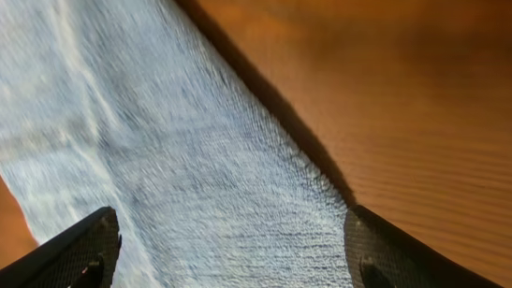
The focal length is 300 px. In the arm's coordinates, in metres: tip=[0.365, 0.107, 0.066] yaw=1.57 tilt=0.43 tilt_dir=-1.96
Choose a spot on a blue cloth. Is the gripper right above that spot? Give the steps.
Blue cloth: at (131, 128)
Spot straight below the gripper: (283, 148)
Error right in the image ≈ -0.103 m
Error up in the image ≈ -0.003 m
Image right, in the arm's axes = (cos(yaw), sin(yaw)) = (cos(1.57), sin(1.57)) = (0.001, 1.000)
Image up, in the arm's axes = (-sin(yaw), cos(yaw)) = (-1.000, 0.001)
Move = error right × image right + error up × image up = -0.103 × (0.001, 1.000) + (-0.003) × (-1.000, 0.001) = (0.003, -0.103) m
Goal = tip + move = (0.365, 0.107) + (0.003, -0.103) = (0.368, 0.004) m
Length of the move = √(0.003² + (-0.103)²) = 0.103 m
Lined up (within 0.02 m)? 0.103 ≥ 0.02, so no
